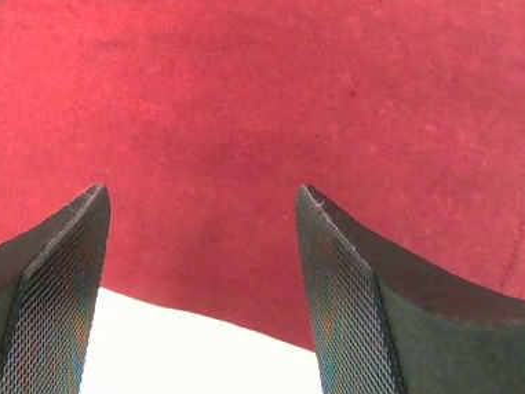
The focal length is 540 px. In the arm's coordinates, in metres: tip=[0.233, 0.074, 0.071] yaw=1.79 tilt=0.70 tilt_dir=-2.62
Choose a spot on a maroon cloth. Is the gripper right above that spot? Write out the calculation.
Maroon cloth: at (207, 3)
Where the gripper would land: (242, 145)
Gap right in the image ~ -0.014 m
Gap up in the image ~ 0.053 m
Image right, in the arm's axes = (cos(yaw), sin(yaw)) = (cos(1.79), sin(1.79)) = (-0.217, 0.976)
Image up, in the arm's axes = (-sin(yaw), cos(yaw)) = (-0.976, -0.217)
Move = gap right * image right + gap up * image up = -0.014 * (-0.217, 0.976) + 0.053 * (-0.976, -0.217) = (-0.049, -0.025) m
Target = tip + move = (0.233, 0.074) + (-0.049, -0.025) = (0.184, 0.049) m
Length of the move = sqrt((-0.049)**2 + (-0.025)**2) = 0.055 m
Lined up (within 0.02 m)? 0.055 >= 0.02, so no
